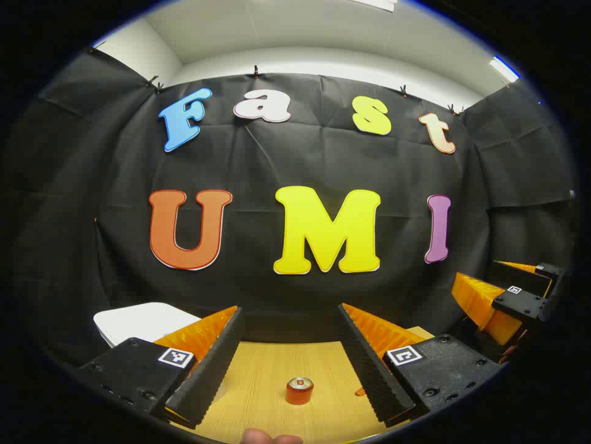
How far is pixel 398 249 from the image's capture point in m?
0.568

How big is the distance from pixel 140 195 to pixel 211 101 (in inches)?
20.38

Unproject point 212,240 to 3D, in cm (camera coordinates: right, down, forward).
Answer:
(-25.5, 6.5, 56.6)

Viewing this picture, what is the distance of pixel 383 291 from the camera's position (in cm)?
56.5

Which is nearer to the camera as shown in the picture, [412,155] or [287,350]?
[287,350]

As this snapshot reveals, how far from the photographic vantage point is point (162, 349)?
59mm

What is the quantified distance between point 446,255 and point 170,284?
3.258ft

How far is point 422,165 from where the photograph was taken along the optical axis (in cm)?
60.2

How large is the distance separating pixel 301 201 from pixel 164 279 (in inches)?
21.58

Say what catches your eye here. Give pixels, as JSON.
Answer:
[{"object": "table", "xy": [269, 382]}, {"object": "can", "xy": [300, 390]}, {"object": "white bin", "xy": [144, 322]}]

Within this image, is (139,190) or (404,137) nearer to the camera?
(139,190)

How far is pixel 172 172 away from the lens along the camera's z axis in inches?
23.28

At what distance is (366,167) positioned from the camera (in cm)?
62.1

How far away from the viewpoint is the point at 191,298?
0.533 metres

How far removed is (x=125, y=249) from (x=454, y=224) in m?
1.235

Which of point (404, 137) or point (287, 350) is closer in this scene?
point (287, 350)

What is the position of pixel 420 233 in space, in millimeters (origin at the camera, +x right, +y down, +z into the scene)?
(421, 41, 564)

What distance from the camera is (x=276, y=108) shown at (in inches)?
25.02
